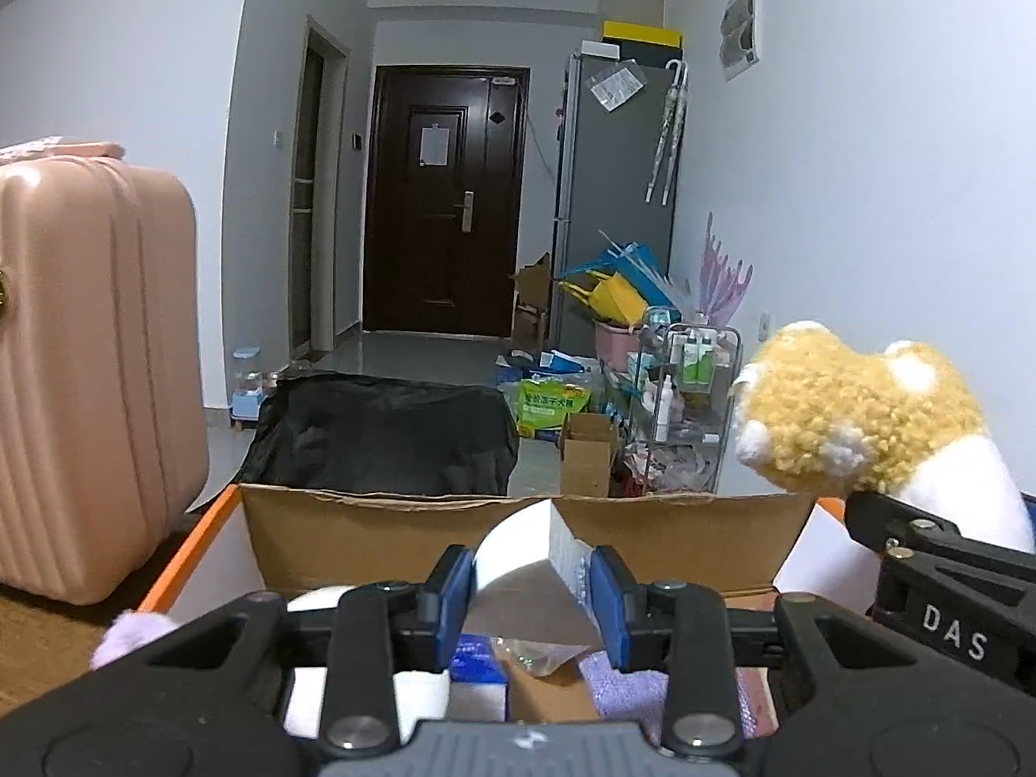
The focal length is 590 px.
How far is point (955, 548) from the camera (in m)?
0.123
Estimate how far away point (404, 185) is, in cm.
425.9
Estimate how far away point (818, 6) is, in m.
1.145
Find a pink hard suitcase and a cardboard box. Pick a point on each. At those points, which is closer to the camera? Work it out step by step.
Pink hard suitcase: at (54, 420), depth ≈ 20.2 cm
Cardboard box: at (591, 441), depth ≈ 194.3 cm
Compare the depths: 20.2 < 194.3
Closer: pink hard suitcase
